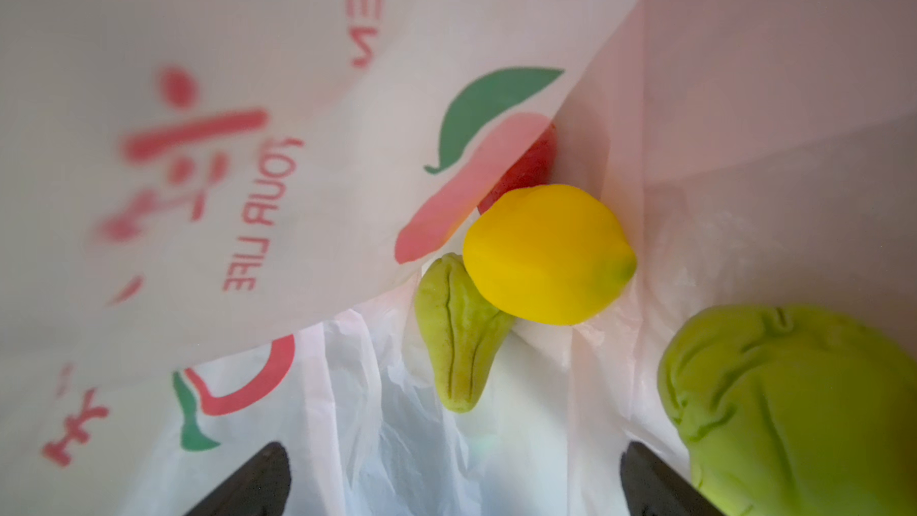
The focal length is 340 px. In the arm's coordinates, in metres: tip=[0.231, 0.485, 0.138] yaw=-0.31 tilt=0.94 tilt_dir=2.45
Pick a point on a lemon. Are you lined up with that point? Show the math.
Lemon: pixel (546, 254)
Going straight down, the gripper lands at: (638, 349)
Gap right in the image ≈ -0.018 m
Gap up in the image ≈ 0.047 m
Image right, in the arm's axes = (cos(yaw), sin(yaw)) = (cos(-0.31), sin(-0.31)) = (0.952, -0.305)
Image up, in the arm's axes = (-sin(yaw), cos(yaw)) = (0.305, 0.952)
Move = gap right * image right + gap up * image up = -0.018 * (0.952, -0.305) + 0.047 * (0.305, 0.952) = (-0.003, 0.050) m
Target = tip + move = (0.231, 0.485) + (-0.003, 0.050) = (0.228, 0.535) m
Length of the move = sqrt((-0.003)^2 + 0.050^2) = 0.050 m
Lined up (within 0.02 m)? 0.050 >= 0.02, so no
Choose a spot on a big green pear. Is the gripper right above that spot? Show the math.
Big green pear: pixel (800, 423)
Going straight down, the gripper lands at: (638, 349)
Gap right in the image ≈ 0.061 m
Gap up in the image ≈ 0.011 m, after correcting for the viewing angle (in raw pixels, the point is below the landing spot)
Image right, in the arm's axes = (cos(yaw), sin(yaw)) = (cos(-0.31), sin(-0.31)) = (0.952, -0.305)
Image up, in the arm's axes = (-sin(yaw), cos(yaw)) = (0.305, 0.952)
Move = gap right * image right + gap up * image up = 0.061 * (0.952, -0.305) + 0.011 * (0.305, 0.952) = (0.061, -0.008) m
Target = tip + move = (0.231, 0.485) + (0.061, -0.008) = (0.292, 0.477) m
Length of the move = sqrt(0.061^2 + (-0.008)^2) = 0.062 m
Lined up (within 0.02 m)? 0.062 >= 0.02, so no
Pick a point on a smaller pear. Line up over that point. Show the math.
Smaller pear: pixel (457, 333)
Going straight down, the gripper lands at: (638, 349)
Gap right in the image ≈ -0.082 m
Gap up in the image ≈ -0.004 m
Image right, in the arm's axes = (cos(yaw), sin(yaw)) = (cos(-0.31), sin(-0.31)) = (0.952, -0.305)
Image up, in the arm's axes = (-sin(yaw), cos(yaw)) = (0.305, 0.952)
Move = gap right * image right + gap up * image up = -0.082 * (0.952, -0.305) + (-0.004) * (0.305, 0.952) = (-0.079, 0.021) m
Target = tip + move = (0.231, 0.485) + (-0.079, 0.021) = (0.152, 0.506) m
Length of the move = sqrt((-0.079)^2 + 0.021^2) = 0.082 m
Lined up before the move (within 0.02 m)? 0.082 >= 0.02, so no
